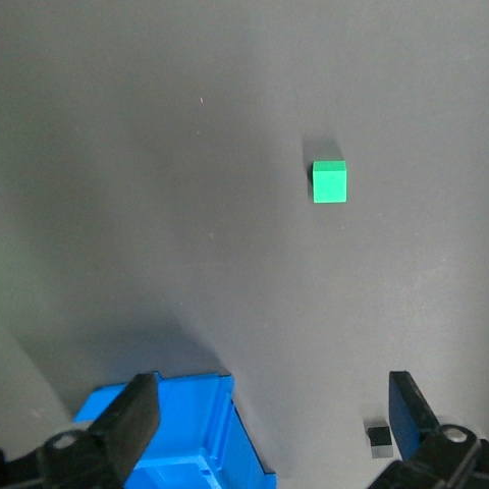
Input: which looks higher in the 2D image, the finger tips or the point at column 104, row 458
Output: the finger tips
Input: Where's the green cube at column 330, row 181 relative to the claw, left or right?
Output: right
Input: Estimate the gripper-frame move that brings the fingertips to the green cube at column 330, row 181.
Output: 1.7 inches right, 4.3 inches up, 10.1 inches forward
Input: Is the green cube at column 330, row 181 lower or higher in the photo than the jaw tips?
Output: higher
